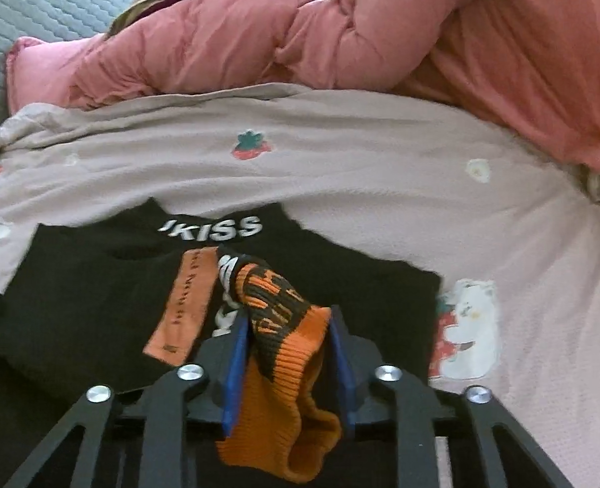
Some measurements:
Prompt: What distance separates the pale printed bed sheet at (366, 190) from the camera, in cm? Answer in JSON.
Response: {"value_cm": 29.1}

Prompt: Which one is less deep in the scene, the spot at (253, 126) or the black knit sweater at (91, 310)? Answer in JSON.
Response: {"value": "black knit sweater at (91, 310)"}

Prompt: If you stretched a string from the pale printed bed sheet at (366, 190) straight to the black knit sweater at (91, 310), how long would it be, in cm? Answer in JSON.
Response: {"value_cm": 26.7}

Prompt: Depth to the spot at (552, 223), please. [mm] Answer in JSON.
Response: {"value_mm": 259}

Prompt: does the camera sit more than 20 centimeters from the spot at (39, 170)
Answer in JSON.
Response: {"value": true}

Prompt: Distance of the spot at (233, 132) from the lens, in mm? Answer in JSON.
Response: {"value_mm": 380}

